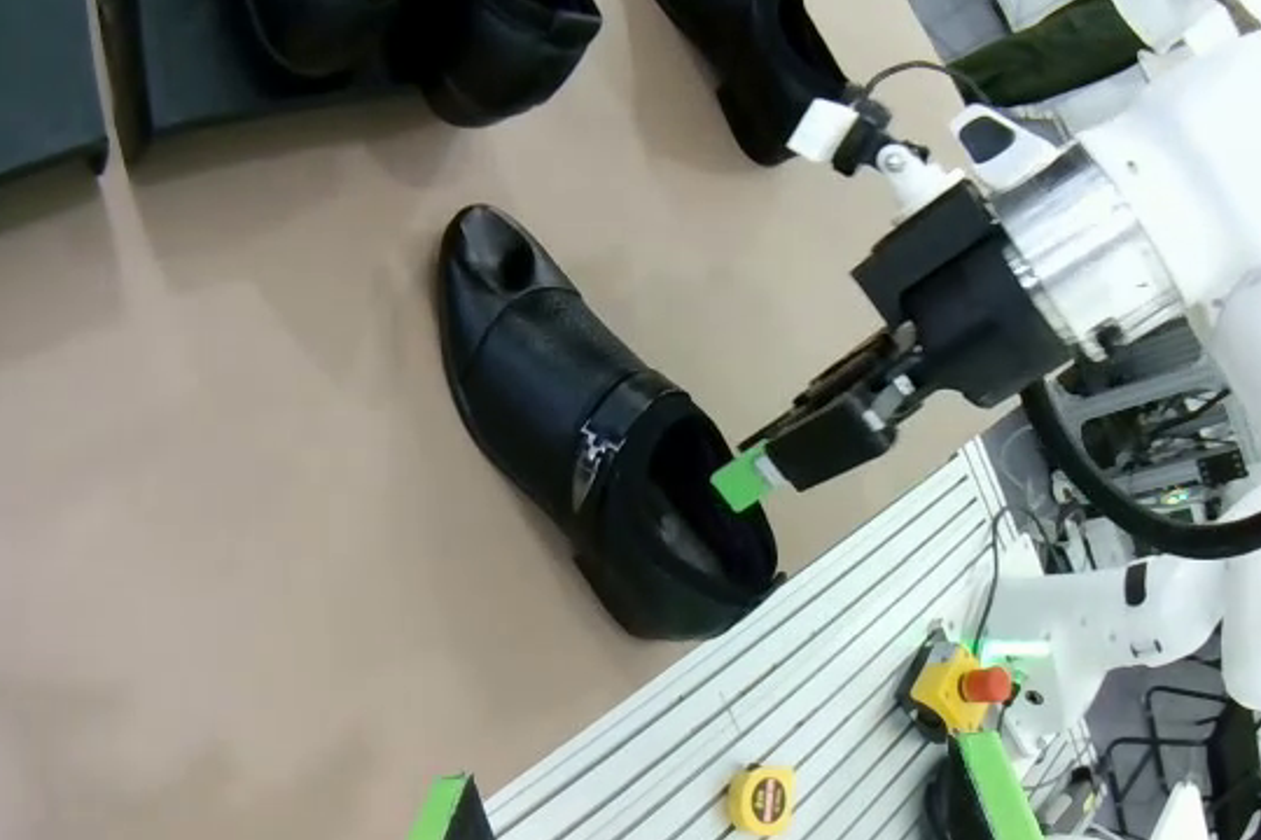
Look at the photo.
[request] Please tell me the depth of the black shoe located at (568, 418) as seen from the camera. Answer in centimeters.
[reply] 42.0 centimeters.
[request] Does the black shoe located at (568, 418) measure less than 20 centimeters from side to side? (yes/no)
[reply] Yes.
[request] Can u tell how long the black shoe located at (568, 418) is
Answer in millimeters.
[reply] 264 millimeters.
